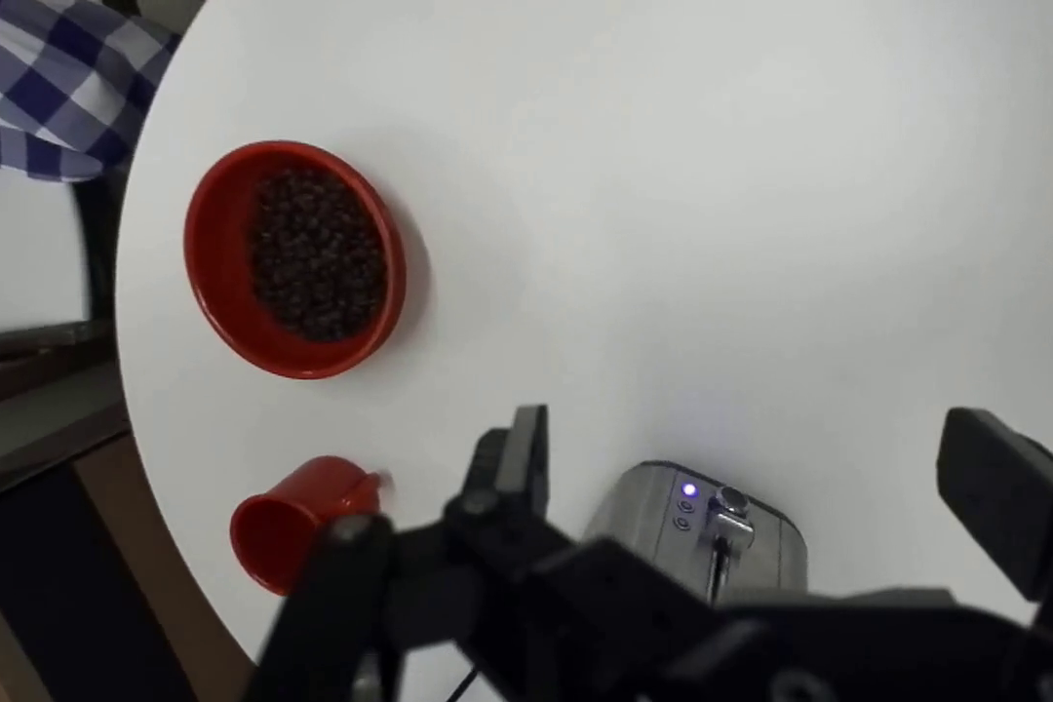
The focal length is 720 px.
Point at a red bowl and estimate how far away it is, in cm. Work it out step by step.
Location: (291, 357)
Edge pixels: (223, 158), (363, 358)
Size in the image = sqrt((363 - 223)**2 + (358 - 158)**2) = 244 px
Real size ~ 17.5 cm
Depth = focal length * real size / size in the image = 720 * 17.5 / 244 = 51.6 cm
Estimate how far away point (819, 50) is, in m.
0.44
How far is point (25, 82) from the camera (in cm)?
86.7
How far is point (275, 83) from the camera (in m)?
0.53
